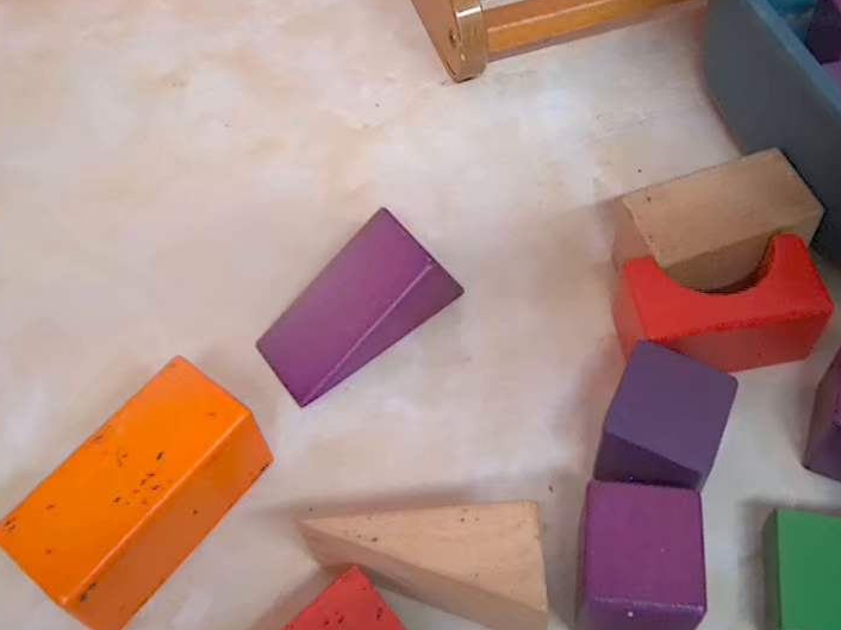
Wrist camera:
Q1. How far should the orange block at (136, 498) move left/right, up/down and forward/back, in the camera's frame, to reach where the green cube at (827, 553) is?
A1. Right: 175 mm, down: 16 mm, forward: 10 mm.

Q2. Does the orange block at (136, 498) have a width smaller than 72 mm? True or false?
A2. True.

